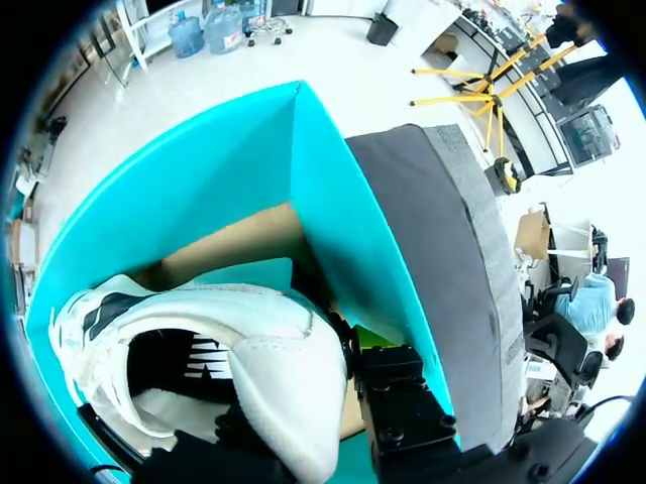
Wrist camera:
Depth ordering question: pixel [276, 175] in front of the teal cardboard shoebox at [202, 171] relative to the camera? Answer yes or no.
no

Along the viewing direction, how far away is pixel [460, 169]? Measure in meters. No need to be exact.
The camera is 0.26 m from pixel [460, 169].

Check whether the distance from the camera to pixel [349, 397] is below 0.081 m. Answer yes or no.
no

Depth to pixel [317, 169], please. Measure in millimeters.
I'd estimate 97 mm.

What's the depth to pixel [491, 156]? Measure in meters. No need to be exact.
Depth: 1.37 m.

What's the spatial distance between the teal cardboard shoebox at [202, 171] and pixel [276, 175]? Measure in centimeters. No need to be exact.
approx 5 cm

